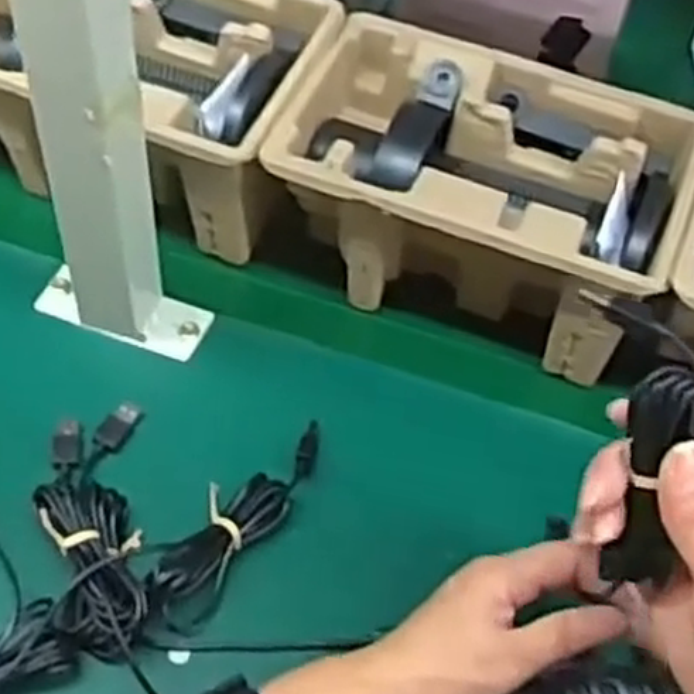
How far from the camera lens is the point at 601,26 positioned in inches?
27.45

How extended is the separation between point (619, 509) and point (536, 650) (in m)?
0.08

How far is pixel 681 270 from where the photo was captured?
1.821 feet

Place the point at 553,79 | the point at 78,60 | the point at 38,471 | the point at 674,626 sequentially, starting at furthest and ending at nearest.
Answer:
1. the point at 553,79
2. the point at 38,471
3. the point at 78,60
4. the point at 674,626

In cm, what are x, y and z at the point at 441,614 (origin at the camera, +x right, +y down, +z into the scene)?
(4.0, 11.4, 45.5)

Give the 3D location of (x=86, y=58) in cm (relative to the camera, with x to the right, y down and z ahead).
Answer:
(-11.3, -12.4, 47.6)

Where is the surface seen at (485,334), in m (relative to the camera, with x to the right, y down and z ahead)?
(0.086, -0.007, 0.671)

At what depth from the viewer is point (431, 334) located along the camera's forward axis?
667mm

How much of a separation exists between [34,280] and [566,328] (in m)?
0.32

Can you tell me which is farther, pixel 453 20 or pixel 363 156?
pixel 453 20

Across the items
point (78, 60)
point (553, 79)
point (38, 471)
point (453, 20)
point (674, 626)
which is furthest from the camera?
point (453, 20)

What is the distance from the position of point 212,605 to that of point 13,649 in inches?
3.83

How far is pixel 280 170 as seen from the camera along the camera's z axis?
1.924 ft

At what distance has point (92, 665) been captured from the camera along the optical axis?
1.700 feet

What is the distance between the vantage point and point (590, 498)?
40.4cm

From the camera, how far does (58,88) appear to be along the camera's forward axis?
491mm

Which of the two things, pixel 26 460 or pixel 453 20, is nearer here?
pixel 26 460

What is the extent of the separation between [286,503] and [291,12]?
0.30 m

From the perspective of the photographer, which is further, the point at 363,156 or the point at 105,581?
the point at 363,156

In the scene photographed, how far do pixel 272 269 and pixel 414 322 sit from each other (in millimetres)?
95

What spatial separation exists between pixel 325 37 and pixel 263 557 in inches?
11.89

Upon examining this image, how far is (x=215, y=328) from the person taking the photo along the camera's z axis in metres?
0.64

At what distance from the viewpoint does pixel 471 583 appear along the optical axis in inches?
18.17
